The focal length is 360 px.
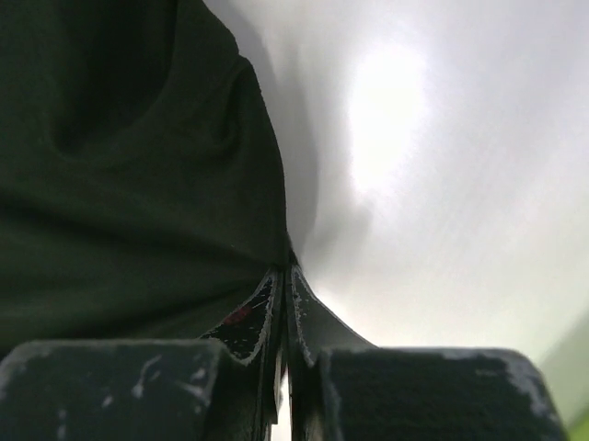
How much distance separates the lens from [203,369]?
0.03 metres

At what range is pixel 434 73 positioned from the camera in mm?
112

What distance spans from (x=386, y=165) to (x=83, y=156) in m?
0.10

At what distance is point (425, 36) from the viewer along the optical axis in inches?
4.22

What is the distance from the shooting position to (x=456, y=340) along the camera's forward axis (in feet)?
0.56

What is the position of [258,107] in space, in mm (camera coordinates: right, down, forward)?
(-12, -38, 118)

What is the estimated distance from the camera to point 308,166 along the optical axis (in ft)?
0.42

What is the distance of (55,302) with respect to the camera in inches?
5.93

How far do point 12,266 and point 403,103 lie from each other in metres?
0.16

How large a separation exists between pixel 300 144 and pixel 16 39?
3.58 inches

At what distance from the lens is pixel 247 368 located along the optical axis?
41 mm

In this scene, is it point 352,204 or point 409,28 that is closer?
point 409,28

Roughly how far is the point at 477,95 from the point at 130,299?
0.492 feet

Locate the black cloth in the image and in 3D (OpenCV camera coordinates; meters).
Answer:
(139, 184), at (-0.054, -0.014, 0.126)

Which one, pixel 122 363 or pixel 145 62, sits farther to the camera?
pixel 145 62

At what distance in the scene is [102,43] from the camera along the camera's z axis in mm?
108

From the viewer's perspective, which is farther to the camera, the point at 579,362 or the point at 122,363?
the point at 579,362

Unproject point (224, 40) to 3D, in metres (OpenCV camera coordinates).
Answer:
(-0.021, -0.055, 0.108)
